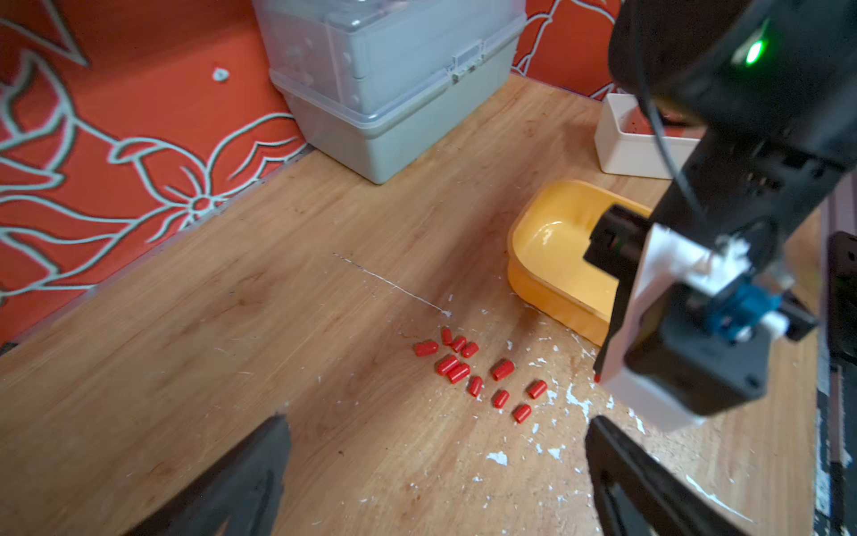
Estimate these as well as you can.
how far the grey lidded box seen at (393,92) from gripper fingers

38.6 cm.

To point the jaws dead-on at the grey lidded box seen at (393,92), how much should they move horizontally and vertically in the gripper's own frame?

Left 5.0 cm, then up 9.3 cm.

